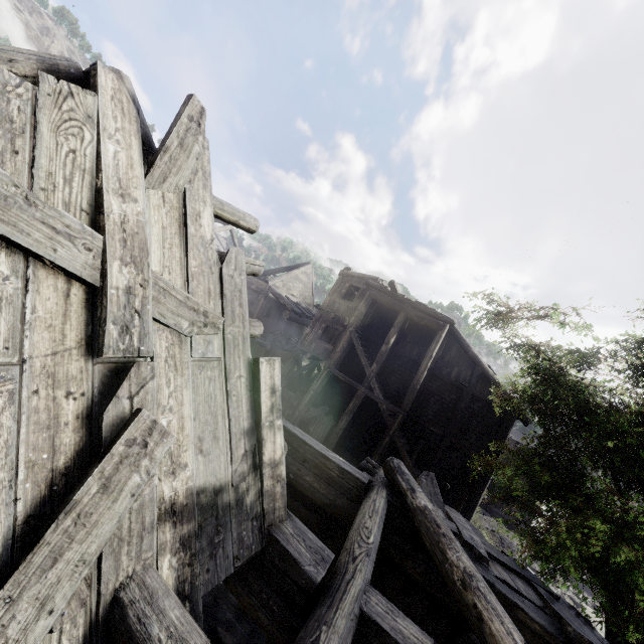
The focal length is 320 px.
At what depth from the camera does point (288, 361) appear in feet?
63.2

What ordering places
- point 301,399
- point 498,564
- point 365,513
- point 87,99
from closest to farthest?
point 87,99, point 365,513, point 498,564, point 301,399

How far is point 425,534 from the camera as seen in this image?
481 centimetres

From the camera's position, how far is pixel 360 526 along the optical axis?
14.2 ft

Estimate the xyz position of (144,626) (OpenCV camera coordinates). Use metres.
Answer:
(-1.13, 1.94, 2.06)

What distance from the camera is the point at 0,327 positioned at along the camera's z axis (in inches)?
76.2

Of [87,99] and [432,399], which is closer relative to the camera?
[87,99]

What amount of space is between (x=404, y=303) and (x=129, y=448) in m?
18.1

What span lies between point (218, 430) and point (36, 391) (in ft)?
4.94

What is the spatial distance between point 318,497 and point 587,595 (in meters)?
31.9

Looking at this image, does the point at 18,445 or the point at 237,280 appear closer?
the point at 18,445

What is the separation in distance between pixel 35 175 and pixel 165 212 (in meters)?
0.99

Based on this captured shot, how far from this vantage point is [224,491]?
3086 mm

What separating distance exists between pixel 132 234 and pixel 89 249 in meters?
0.38

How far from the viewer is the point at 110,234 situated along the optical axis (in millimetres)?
2490

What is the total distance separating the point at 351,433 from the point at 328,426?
98.8 inches

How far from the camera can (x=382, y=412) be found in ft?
56.0

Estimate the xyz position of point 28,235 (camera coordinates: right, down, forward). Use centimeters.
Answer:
(-188, -55, 206)

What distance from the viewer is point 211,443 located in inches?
120

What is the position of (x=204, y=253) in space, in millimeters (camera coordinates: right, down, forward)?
(-1228, -722, 3373)

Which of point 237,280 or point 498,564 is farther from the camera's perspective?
point 498,564

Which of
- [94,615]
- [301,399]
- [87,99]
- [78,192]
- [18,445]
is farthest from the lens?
[301,399]

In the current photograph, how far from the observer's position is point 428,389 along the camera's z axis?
61.6ft
